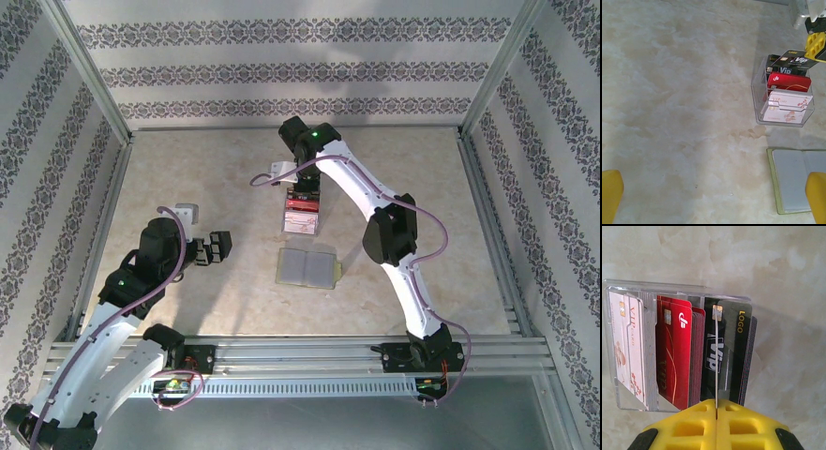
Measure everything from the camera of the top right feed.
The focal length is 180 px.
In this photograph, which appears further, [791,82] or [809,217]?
[791,82]

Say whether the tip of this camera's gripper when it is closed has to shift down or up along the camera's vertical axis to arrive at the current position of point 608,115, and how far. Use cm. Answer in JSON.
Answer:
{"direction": "up", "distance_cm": 3.0}

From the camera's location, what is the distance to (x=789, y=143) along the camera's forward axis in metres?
0.360

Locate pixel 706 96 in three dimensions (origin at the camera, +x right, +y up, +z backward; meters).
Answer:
(-0.014, 0.032, -0.362)

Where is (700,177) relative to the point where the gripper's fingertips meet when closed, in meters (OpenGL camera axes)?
(-0.022, -0.068, -0.195)

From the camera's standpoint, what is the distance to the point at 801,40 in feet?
1.739

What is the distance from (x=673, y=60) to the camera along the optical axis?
38.1 cm

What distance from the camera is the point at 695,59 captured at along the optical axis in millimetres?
397

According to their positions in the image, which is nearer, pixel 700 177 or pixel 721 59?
pixel 700 177

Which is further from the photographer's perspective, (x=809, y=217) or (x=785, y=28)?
(x=785, y=28)

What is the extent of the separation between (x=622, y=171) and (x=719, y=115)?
0.607 ft

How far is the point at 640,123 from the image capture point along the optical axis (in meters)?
0.304

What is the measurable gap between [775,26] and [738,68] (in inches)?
8.70

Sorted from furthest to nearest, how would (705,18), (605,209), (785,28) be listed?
(785,28) → (705,18) → (605,209)

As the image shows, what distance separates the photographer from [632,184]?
10.25 inches

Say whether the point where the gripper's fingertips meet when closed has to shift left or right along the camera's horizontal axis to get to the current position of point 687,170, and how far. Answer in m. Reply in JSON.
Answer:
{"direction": "left", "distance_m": 0.043}

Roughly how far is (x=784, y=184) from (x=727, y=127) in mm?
135

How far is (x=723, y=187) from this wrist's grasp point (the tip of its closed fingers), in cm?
21.5

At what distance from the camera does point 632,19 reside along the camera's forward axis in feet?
1.335

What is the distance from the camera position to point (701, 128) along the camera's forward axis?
327mm

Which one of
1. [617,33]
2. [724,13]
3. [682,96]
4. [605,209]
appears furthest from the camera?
[724,13]

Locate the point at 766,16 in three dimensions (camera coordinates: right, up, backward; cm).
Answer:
(15.4, 28.2, -54.1)

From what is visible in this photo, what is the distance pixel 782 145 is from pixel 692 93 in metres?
0.201

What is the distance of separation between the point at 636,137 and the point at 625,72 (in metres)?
0.132

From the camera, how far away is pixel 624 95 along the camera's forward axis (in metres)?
0.321

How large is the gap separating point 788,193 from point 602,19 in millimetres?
495

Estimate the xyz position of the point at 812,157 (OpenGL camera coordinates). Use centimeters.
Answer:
(18.6, -8.5, -34.3)
